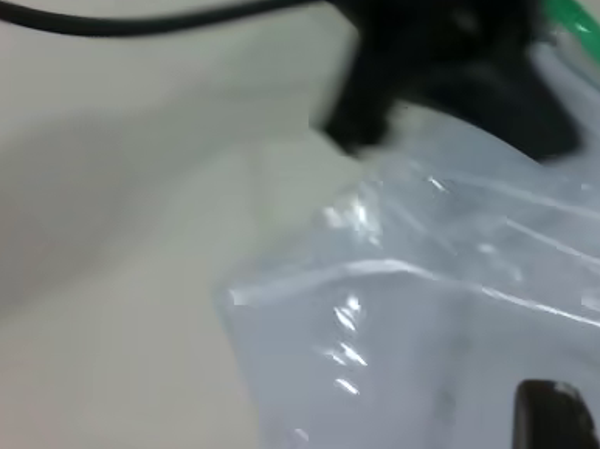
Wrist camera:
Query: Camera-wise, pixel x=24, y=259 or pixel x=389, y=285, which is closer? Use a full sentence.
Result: Of the two, pixel x=24, y=259 and pixel x=389, y=285, the one nearest the camera is pixel x=389, y=285.
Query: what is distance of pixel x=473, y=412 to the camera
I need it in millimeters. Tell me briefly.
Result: Pixel x=473, y=412 sits 365 mm from the camera.
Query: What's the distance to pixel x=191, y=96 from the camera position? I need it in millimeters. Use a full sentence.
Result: Seen from the camera, pixel x=191, y=96 lies at a depth of 507 mm.
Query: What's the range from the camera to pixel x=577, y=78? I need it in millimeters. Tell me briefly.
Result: The picture puts pixel x=577, y=78 at a depth of 409 mm.
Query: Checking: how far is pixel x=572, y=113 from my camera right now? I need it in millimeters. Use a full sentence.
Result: The estimated depth of pixel x=572, y=113 from the camera is 402 mm.
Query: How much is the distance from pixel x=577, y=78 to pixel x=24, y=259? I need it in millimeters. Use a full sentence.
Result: The segment joining pixel x=577, y=78 and pixel x=24, y=259 has a length of 294 mm.
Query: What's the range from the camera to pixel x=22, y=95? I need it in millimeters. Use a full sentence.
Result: Relative to the camera, pixel x=22, y=95 sits at a depth of 563 mm.
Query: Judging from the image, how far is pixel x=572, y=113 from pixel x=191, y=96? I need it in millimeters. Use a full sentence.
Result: The segment joining pixel x=572, y=113 and pixel x=191, y=96 has a length of 206 mm.
